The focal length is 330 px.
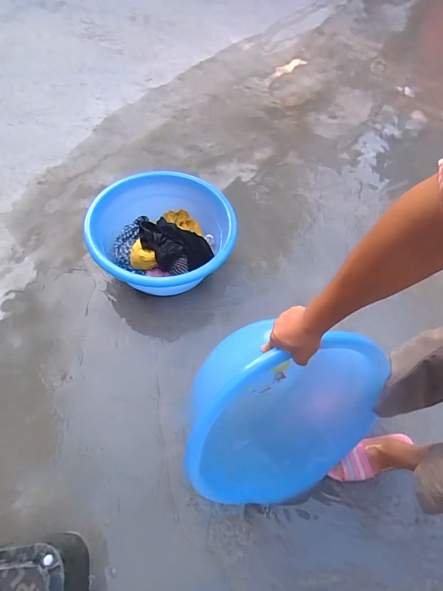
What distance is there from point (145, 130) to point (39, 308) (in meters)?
0.917

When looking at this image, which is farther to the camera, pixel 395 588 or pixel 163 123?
pixel 163 123

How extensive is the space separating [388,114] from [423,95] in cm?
24.2

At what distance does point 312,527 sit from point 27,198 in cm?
140.9

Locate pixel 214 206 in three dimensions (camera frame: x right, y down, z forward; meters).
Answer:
(-0.027, -0.300, 1.143)

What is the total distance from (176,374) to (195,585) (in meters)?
0.472

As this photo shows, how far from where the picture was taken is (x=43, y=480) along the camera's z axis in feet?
2.567

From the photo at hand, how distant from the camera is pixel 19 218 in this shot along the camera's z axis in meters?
1.209

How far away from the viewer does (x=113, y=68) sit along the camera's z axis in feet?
5.496

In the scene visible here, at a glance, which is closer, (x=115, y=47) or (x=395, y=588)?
(x=395, y=588)

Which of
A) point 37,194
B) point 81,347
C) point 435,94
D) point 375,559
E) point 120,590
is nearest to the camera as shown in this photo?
point 120,590

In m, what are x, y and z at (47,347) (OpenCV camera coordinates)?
(-0.522, 0.158, 0.970)

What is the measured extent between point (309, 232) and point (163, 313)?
0.646m

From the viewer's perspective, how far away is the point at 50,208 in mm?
1227

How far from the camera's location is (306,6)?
1.781m

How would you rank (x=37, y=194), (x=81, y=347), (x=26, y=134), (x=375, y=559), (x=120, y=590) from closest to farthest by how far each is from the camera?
1. (x=120, y=590)
2. (x=375, y=559)
3. (x=81, y=347)
4. (x=37, y=194)
5. (x=26, y=134)

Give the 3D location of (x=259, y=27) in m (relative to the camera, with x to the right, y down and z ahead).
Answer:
(0.185, -1.359, 1.750)

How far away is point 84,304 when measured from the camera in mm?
1054

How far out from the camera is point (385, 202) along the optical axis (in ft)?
4.356

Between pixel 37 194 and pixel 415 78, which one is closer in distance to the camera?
pixel 37 194

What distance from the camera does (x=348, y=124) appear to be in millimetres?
1540

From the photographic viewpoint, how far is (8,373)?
909mm

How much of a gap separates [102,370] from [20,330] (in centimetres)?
29.9
